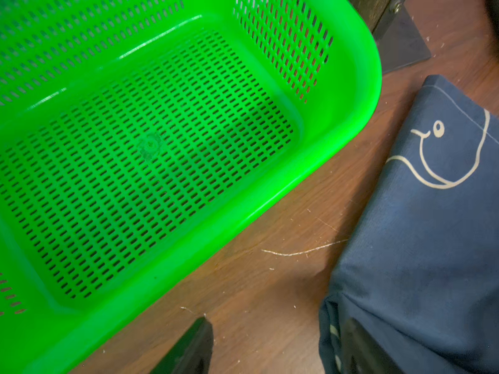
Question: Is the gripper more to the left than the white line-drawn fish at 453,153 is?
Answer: yes

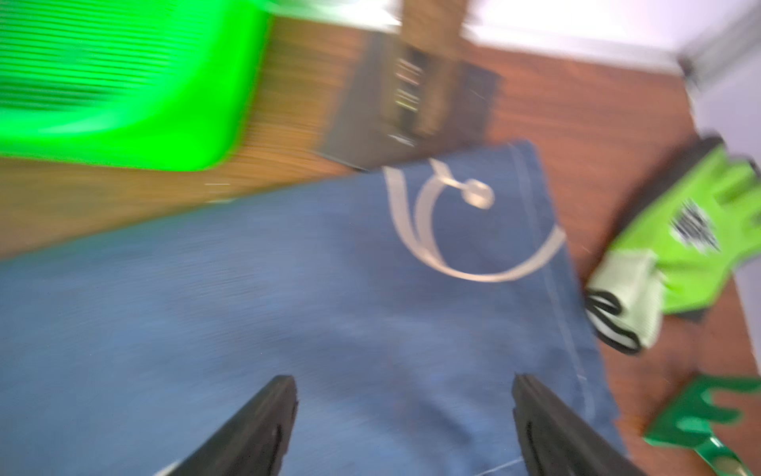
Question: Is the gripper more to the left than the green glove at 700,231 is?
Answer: yes

